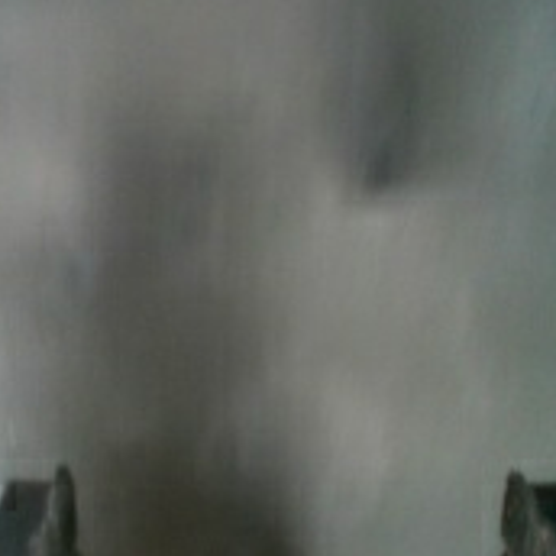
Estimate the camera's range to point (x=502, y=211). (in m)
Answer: It's 0.111 meters away.
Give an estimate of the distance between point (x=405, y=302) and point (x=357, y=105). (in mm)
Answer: Roughly 30 millimeters.
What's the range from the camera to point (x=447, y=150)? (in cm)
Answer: The depth is 10.4 centimeters.
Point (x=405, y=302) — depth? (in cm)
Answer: The camera is 11.3 centimeters from point (x=405, y=302).
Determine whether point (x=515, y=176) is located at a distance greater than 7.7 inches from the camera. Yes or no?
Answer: No.
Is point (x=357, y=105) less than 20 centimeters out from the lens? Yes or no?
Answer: Yes.
